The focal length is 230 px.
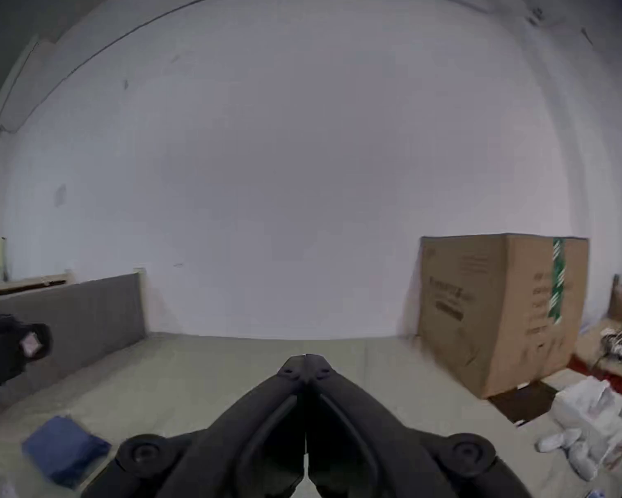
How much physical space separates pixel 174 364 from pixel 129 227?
2.787ft

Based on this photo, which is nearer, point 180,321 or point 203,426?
point 203,426

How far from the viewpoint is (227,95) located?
1127 mm

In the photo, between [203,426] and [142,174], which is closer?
[203,426]

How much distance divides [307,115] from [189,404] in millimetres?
1372

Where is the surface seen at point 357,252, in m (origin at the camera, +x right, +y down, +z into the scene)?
(0.226, 0.017, 1.108)

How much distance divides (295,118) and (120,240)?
1241 mm

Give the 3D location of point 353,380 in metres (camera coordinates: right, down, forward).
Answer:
(0.161, 0.480, 0.755)

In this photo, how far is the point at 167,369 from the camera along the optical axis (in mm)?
758

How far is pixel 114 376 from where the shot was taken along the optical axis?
0.60 meters

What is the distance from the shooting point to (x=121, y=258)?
1.10 meters

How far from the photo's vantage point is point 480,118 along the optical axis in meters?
1.10

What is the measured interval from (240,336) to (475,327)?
102.9cm

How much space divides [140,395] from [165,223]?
34.73 inches

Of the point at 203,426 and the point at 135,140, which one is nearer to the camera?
the point at 203,426

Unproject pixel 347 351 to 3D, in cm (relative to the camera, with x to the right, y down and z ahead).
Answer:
(17.8, 48.5, 102.8)

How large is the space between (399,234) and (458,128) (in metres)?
0.79

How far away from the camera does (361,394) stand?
7.0 centimetres

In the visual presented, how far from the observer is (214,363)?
873mm

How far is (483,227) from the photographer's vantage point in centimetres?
109.4

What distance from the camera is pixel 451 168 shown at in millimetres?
1104
